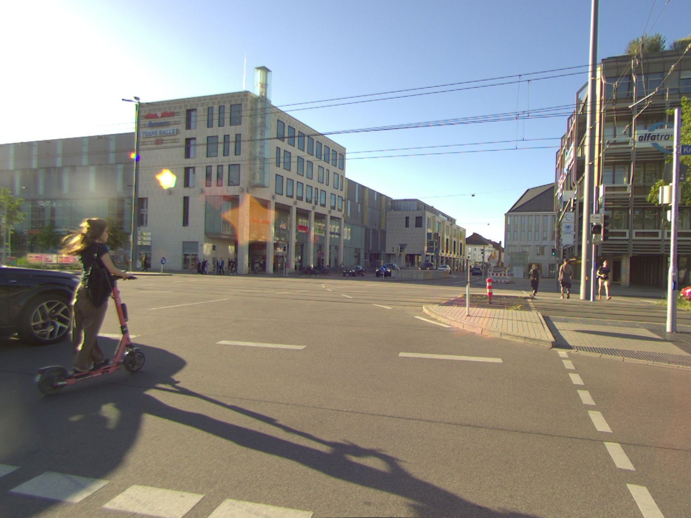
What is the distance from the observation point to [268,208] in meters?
56.4

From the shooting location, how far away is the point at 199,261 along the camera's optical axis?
1873 inches

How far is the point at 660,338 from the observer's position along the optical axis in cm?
737

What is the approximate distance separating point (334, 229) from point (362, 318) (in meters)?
64.3

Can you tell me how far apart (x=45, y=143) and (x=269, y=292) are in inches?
2608

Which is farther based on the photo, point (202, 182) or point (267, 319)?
point (202, 182)

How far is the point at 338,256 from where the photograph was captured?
74684 millimetres

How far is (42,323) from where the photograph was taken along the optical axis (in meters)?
4.27

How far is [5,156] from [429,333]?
8176 centimetres

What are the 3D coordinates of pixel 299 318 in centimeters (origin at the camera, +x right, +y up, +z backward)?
(-98, -122, -913)

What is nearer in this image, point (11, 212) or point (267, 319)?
point (267, 319)

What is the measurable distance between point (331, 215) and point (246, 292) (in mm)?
64569

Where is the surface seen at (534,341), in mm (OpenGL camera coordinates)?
(3196, -1339, -7006)

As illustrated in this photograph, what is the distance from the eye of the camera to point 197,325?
8.18 m

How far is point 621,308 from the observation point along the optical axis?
476 inches

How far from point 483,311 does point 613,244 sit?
35.4 metres

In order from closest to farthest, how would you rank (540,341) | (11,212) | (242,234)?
(540,341) → (11,212) → (242,234)

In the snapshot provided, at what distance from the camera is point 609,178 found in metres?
38.7

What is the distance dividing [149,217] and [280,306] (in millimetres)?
52187

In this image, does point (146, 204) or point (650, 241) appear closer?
point (650, 241)

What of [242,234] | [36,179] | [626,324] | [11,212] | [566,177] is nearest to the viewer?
[626,324]

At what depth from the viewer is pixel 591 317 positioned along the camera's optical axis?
31.1 feet

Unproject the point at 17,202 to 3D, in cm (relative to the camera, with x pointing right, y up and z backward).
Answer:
(-2577, 426, -3535)
